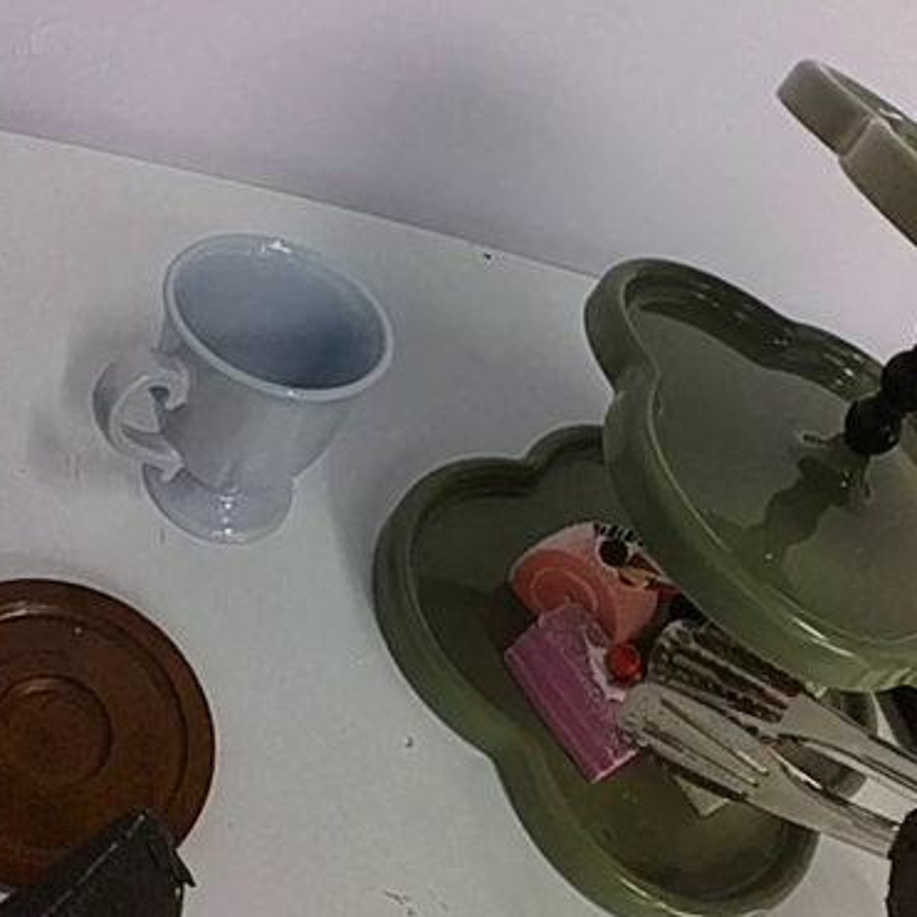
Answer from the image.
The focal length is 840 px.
Q1. If this photo were rotated 90 degrees counterclockwise, would the pale mug end up nearer the bottom or top?
A1. bottom

Q2. Nudging the pale mug so it sits further from the image's vertical centre line means moving it which way, left or right?
A2. left

Q3. The brown saucer at (x=45, y=715) should sit in the middle of the final image. Adding canvas is not allowed, only trimming: which side, left or right?
A3. right

